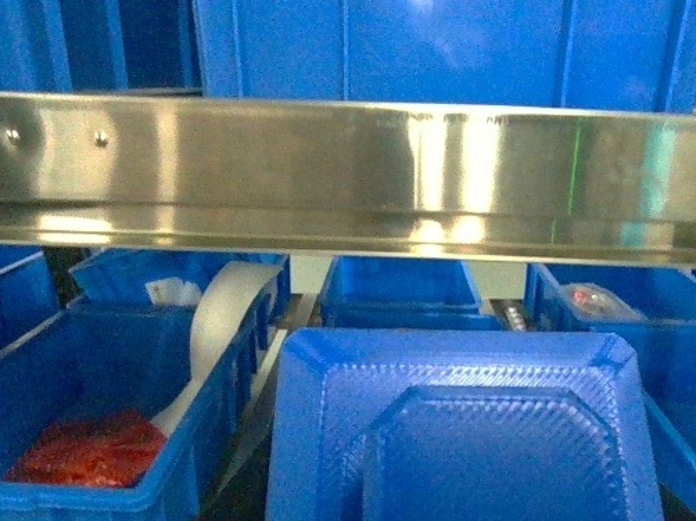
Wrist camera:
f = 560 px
> Measured from the camera, is point 198,7 farther than point 449,456? True or false?
true
> Measured from the camera, is point 110,453 farther than point 391,410? True or false?
true
> Measured from the camera, is point 287,388 farther than point 329,45? True or false?
false
